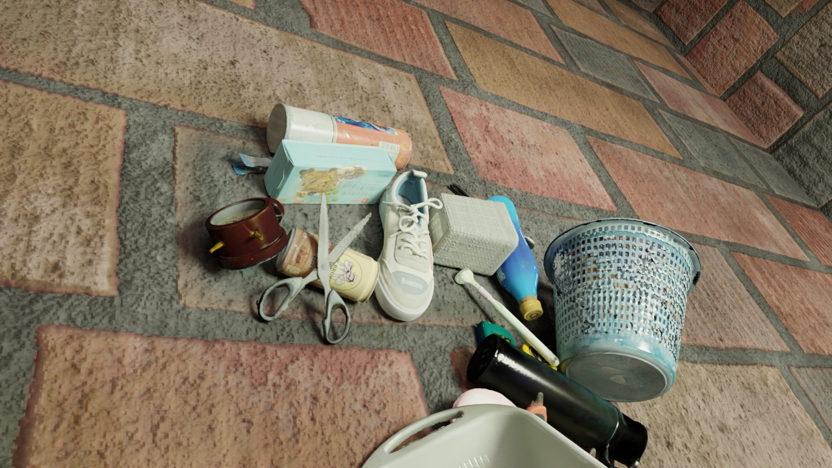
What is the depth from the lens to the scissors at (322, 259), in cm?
68.6
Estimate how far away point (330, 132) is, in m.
0.87
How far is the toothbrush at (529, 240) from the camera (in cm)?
103.1
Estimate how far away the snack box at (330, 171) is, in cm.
83.2
